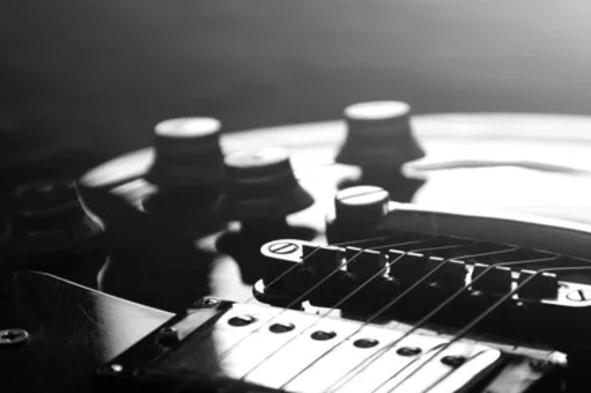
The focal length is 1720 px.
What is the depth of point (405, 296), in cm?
37.4
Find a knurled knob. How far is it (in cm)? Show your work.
Location: (260, 187)
Endpoints: (222, 192), (299, 184)
Span in the image = sqrt((299 - 222)**2 + (192 - 184)**2) = 77 px
Real span ~ 2.1 cm
Depth = focal length * real span / span in the image = 1720 * 2.1 / 77 = 46.9 cm
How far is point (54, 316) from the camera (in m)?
0.384
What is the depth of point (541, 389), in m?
0.332
